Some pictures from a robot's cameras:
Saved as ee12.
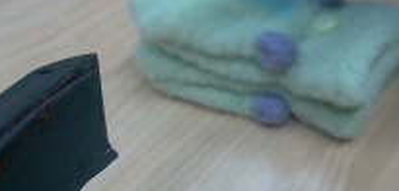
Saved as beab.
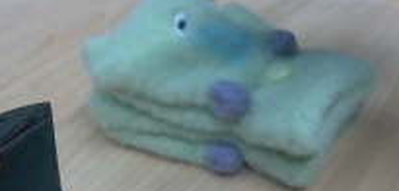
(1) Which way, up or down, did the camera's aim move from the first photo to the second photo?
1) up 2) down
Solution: 1
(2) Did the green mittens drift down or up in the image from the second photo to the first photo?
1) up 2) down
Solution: 1
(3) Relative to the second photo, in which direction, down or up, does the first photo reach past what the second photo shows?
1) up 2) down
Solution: 2
